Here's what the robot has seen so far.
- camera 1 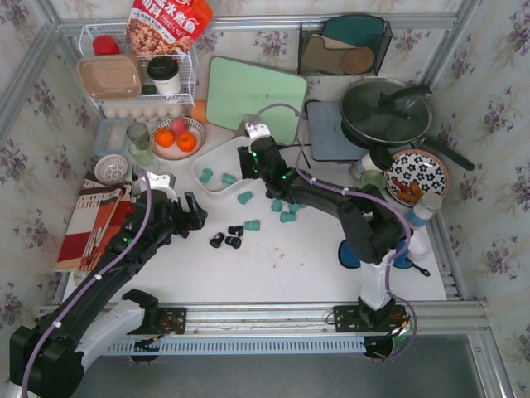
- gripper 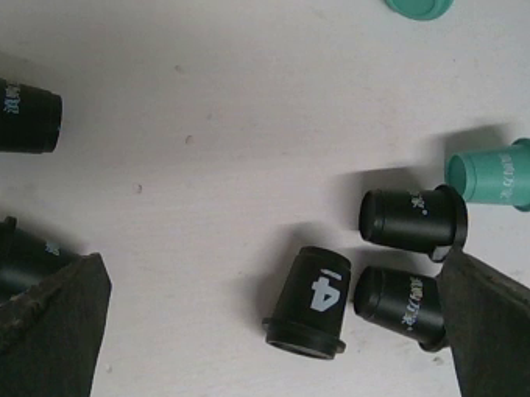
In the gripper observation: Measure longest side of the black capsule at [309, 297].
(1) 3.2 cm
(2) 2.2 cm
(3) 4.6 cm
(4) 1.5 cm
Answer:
(3) 4.6 cm
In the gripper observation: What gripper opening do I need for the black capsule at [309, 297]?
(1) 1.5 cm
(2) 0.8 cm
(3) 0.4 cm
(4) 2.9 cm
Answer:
(4) 2.9 cm
